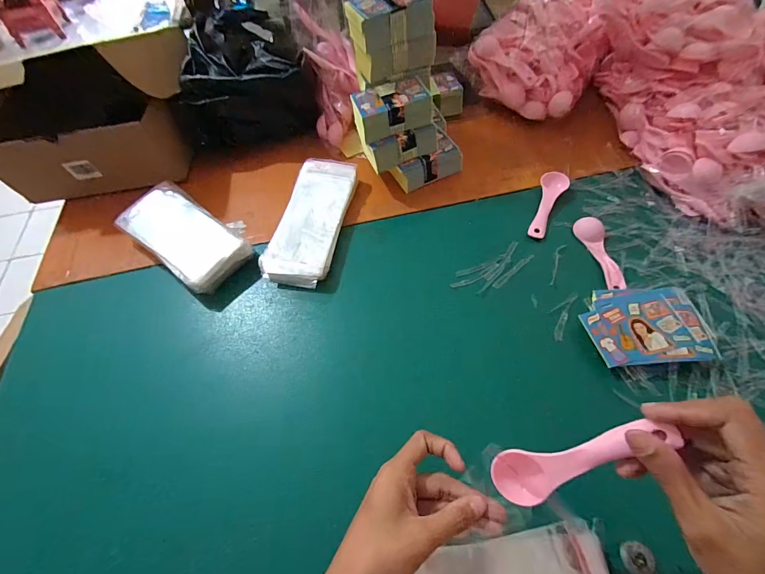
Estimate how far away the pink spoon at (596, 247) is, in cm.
44.5
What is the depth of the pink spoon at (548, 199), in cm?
48.2
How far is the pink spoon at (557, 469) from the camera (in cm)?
22.9
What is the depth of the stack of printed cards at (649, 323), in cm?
38.2
